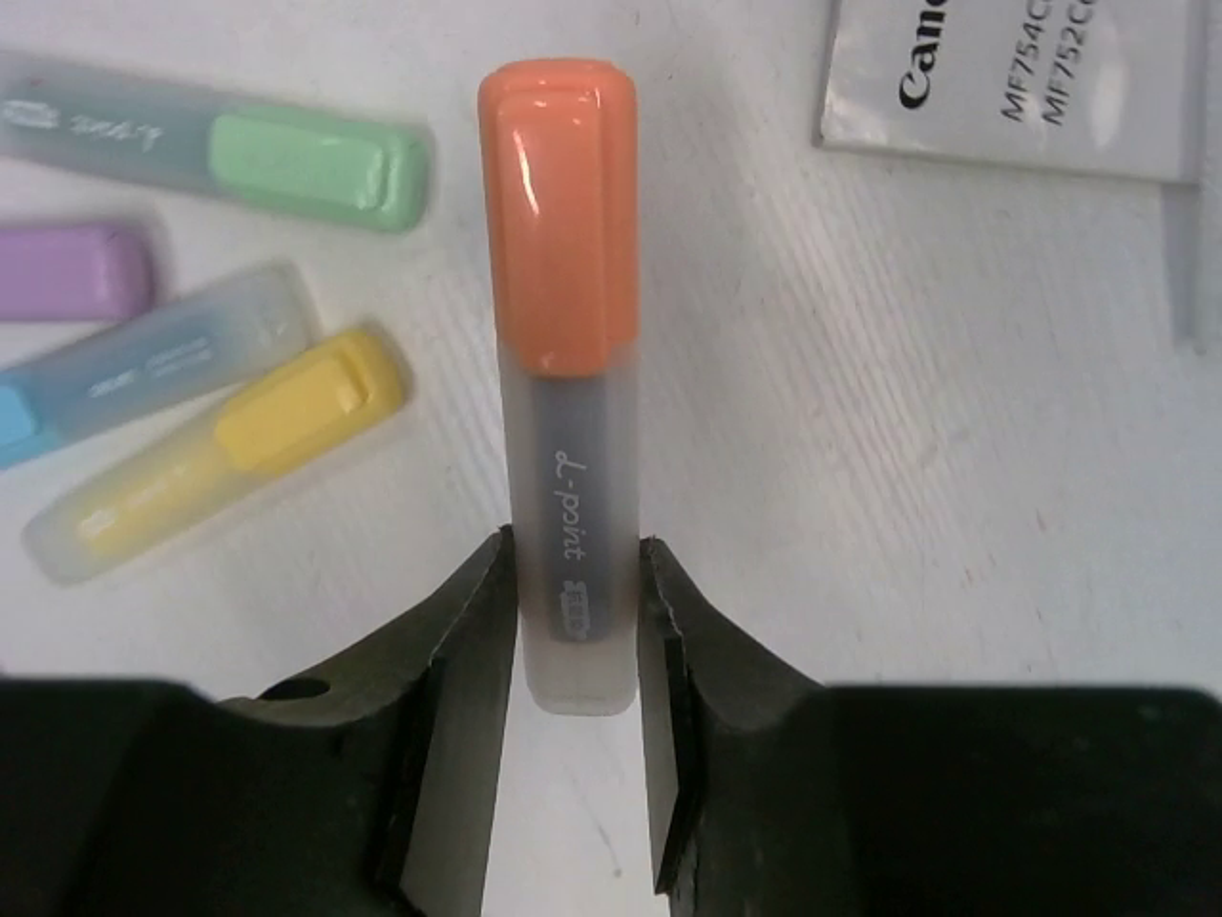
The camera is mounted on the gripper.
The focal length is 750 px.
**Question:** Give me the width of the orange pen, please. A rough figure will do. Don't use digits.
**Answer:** two centimetres

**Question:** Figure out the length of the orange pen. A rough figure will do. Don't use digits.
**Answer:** eleven centimetres

